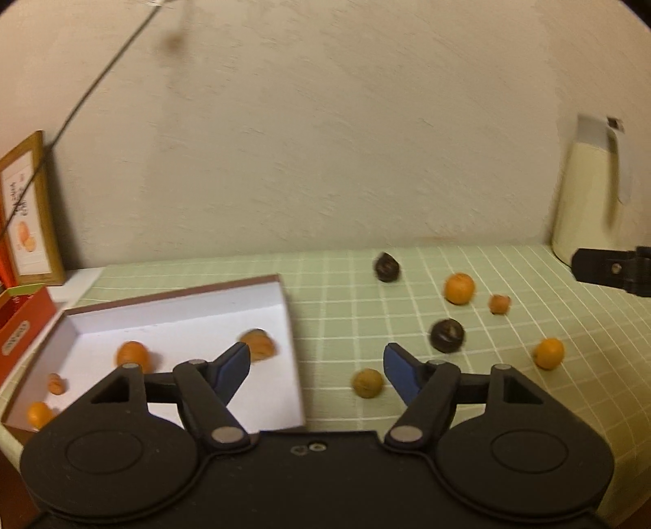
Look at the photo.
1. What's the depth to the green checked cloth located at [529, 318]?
31 cm
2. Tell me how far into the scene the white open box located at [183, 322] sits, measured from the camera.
36 cm
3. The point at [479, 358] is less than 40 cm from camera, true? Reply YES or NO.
YES
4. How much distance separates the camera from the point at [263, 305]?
37 cm
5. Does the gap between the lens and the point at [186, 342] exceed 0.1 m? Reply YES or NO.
YES
